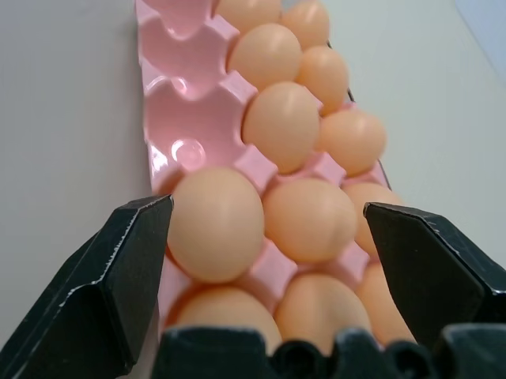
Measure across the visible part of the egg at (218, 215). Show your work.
True size ≈ 4.5 cm
Edge pixels: (211, 282), (224, 167)
Size in the image = sqrt((224 - 211)^2 + (282 - 167)^2) = 116 px
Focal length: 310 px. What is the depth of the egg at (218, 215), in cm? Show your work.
Distance from the camera = focal length * true size / size in the image = 310 * 4.5 / 116 = 12.0 cm
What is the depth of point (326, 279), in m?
0.134
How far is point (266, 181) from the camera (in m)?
0.141
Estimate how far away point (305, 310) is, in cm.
12.3
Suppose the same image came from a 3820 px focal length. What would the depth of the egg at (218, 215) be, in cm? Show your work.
Distance from the camera = focal length * true size / size in the image = 3820 * 4.5 / 116 = 148.2 cm
